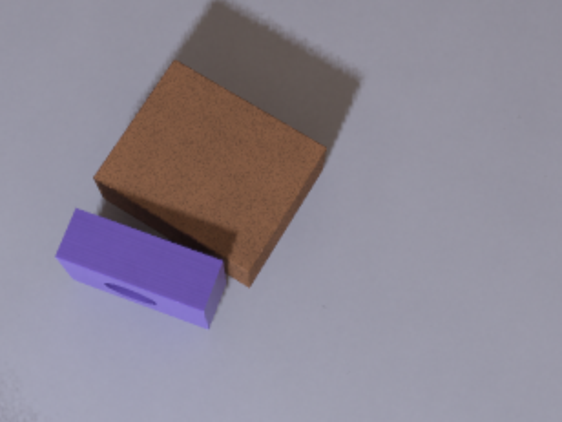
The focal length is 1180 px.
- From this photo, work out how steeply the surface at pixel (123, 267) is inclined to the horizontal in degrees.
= 0
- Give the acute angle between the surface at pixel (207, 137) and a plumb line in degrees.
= 90
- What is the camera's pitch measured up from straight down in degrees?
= 14
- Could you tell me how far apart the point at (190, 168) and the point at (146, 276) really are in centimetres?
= 7
